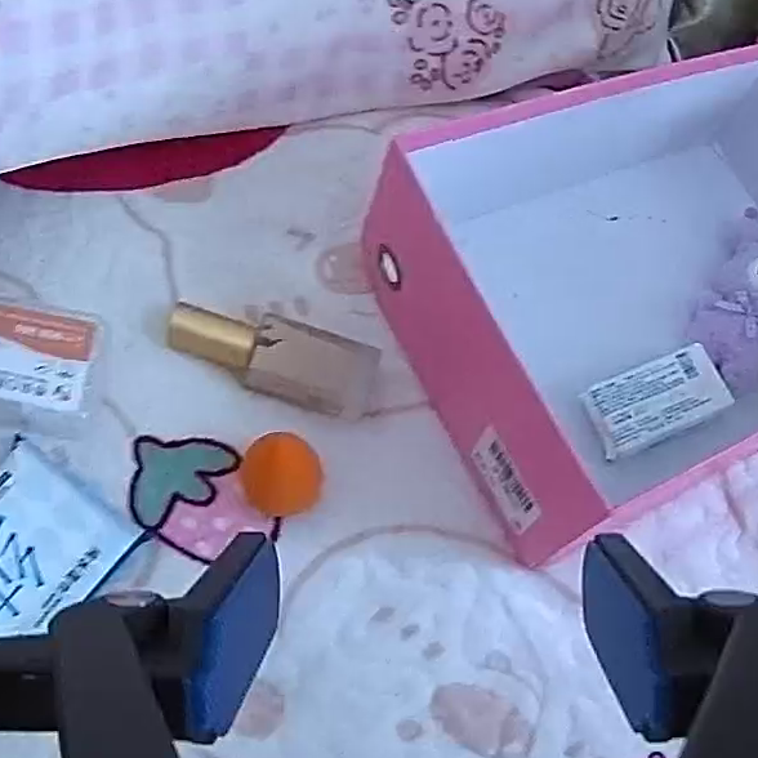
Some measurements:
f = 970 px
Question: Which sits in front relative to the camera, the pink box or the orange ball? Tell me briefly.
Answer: It looks like the orange ball is nearer.

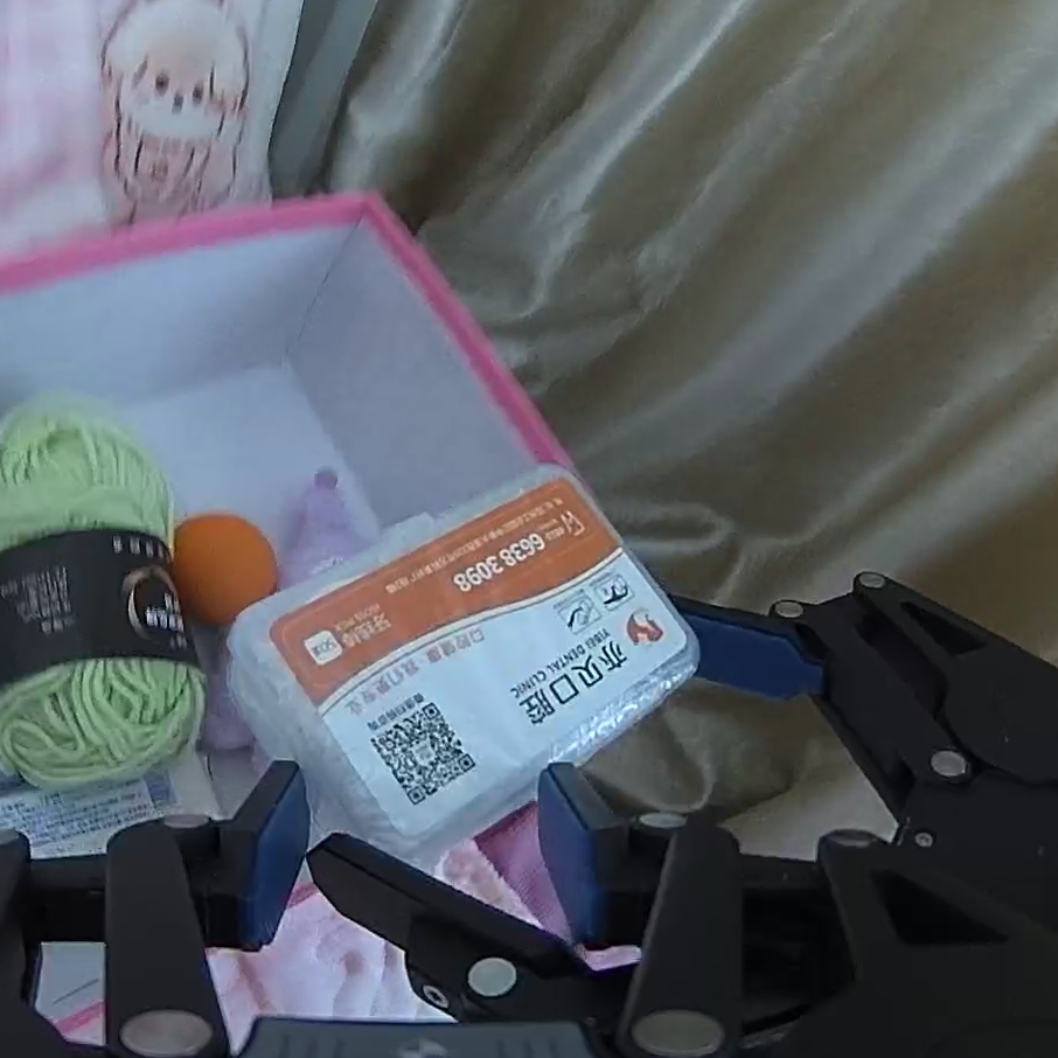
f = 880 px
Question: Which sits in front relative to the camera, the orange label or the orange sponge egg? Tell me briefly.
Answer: It looks like the orange label is nearer.

